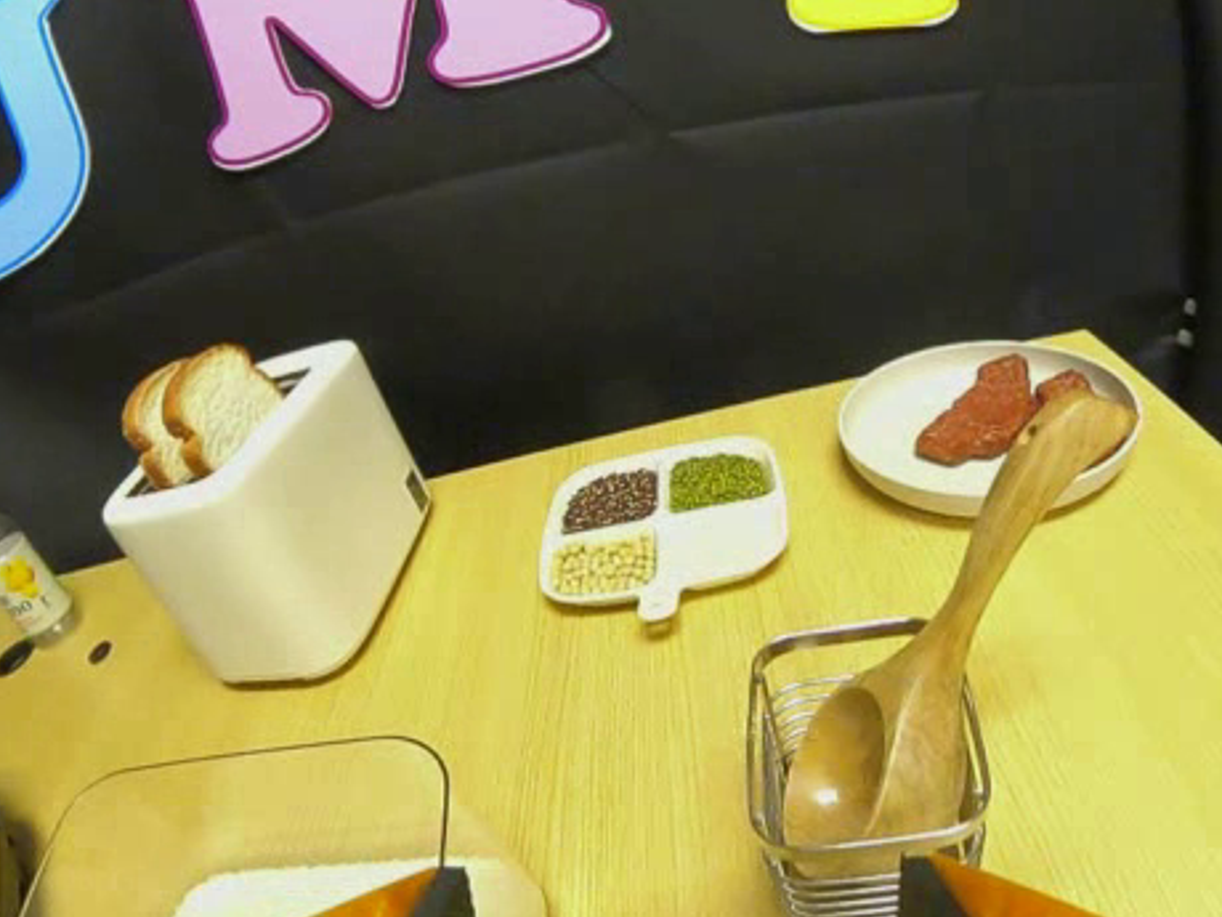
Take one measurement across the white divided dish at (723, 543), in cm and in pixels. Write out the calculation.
Physical size ≈ 16.4 cm
Edges: (534, 562), (786, 508)
Size in pixels = √((786 - 534)² + (562 - 508)²) = 258 px
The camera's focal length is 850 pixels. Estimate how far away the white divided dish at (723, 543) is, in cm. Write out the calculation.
Depth = focal length · physical size / size in pixels = 850 · 16.4 / 258 = 54.0 cm
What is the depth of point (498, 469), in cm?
68.5
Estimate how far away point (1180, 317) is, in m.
0.864
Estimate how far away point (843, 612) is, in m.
0.447
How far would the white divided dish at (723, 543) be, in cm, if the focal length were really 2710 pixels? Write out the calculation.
Depth = focal length · physical size / size in pixels = 2710 · 16.4 / 258 = 172.3 cm
